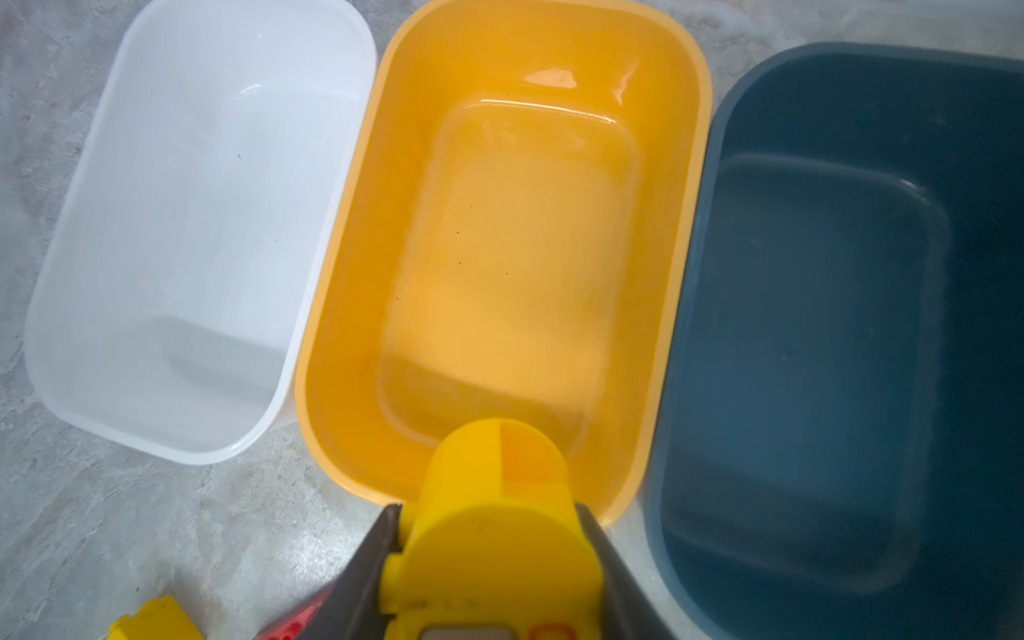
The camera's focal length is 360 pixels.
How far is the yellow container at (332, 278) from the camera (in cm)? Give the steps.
Actual size: about 16.3 cm
Edges: (335, 224), (681, 288)
Apparent size = sqrt((681 - 335)^2 + (288 - 224)^2) = 352 px
Distance from the camera = focal length * actual size / apparent size = 360 * 16.3 / 352 = 16.7 cm
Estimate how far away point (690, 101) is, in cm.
17.0
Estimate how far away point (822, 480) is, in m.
0.193
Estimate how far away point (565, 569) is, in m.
0.066
